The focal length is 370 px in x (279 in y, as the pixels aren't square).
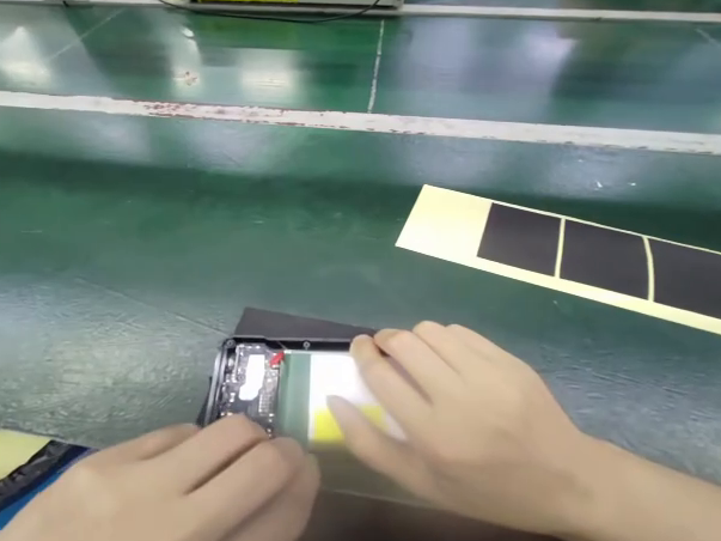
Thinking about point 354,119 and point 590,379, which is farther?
point 354,119

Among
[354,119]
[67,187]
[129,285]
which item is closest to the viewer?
[129,285]

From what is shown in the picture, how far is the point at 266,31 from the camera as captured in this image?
0.66m

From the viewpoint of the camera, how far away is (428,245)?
0.33 meters

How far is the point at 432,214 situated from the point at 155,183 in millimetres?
276

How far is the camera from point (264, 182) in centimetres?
34.8

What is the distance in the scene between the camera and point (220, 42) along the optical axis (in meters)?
0.68

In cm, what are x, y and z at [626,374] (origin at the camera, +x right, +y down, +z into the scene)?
(17.3, 8.6, 30.1)

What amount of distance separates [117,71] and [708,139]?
1.35 metres

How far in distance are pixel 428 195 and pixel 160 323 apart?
275 mm

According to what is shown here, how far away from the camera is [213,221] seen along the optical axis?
12.61 inches

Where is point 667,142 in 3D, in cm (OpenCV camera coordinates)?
(33.8, -19.3, 44.0)

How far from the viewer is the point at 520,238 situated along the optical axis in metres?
0.35

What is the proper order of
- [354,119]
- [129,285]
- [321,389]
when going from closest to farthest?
[321,389] → [129,285] → [354,119]

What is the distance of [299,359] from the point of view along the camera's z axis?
0.762 feet

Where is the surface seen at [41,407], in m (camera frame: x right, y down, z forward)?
(-0.210, 0.118, 0.243)

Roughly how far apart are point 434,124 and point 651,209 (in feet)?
0.77

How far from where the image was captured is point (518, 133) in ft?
1.40

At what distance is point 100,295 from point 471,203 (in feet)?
1.12

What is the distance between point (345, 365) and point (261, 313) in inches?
3.43

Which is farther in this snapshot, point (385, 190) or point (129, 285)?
point (385, 190)

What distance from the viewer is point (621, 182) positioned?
400 millimetres
